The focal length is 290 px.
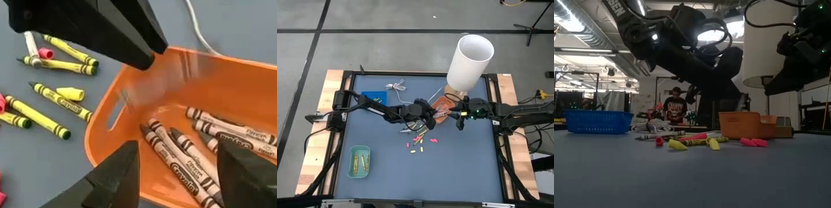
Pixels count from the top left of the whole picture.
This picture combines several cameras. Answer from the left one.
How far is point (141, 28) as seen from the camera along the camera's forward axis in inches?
6.41

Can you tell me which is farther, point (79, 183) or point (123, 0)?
point (123, 0)

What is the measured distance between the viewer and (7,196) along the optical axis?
225 mm

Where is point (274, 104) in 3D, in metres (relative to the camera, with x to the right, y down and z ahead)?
(0.098, 0.000, 0.208)

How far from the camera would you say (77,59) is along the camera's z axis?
304mm

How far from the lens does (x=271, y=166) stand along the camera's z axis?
0.262ft

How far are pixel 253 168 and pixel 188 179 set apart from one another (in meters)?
0.130

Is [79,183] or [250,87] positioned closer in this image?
[79,183]

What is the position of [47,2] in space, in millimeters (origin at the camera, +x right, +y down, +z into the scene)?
(-48, -53, 157)

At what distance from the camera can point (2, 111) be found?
26.7cm

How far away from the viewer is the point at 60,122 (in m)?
0.260

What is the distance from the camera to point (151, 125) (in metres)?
0.236

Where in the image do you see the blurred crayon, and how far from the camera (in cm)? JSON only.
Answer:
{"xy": [172, 69], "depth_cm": 22.2}

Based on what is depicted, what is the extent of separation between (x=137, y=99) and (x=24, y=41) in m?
0.178

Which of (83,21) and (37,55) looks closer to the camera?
(83,21)

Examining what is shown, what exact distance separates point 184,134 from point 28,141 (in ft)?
0.434

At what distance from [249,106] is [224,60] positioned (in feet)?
0.150

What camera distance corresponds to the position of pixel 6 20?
364mm
